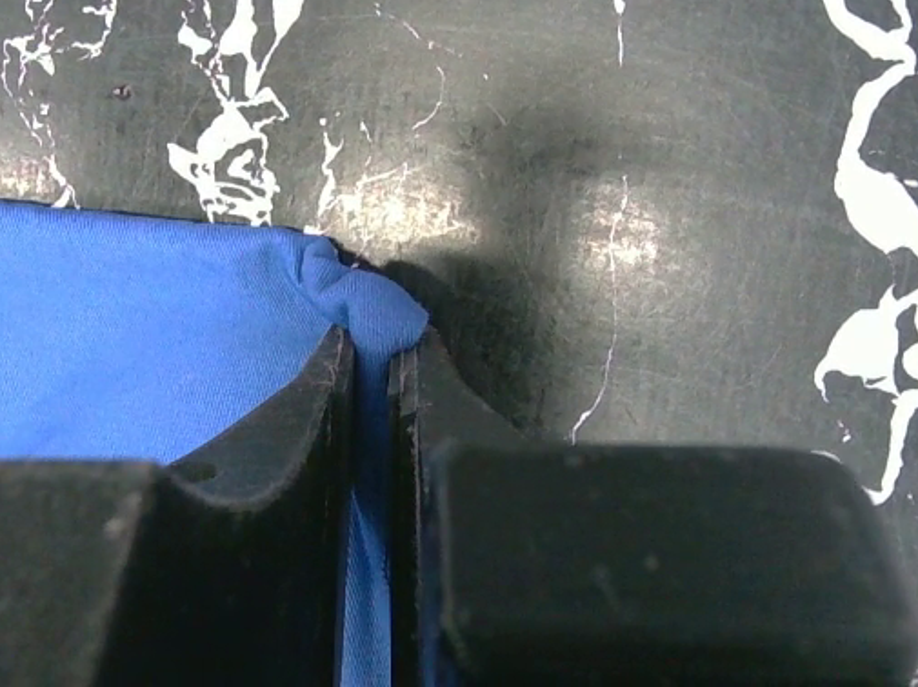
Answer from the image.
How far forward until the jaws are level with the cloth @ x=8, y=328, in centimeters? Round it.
Looks like 1 centimeter.
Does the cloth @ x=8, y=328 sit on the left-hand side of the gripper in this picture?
Yes.
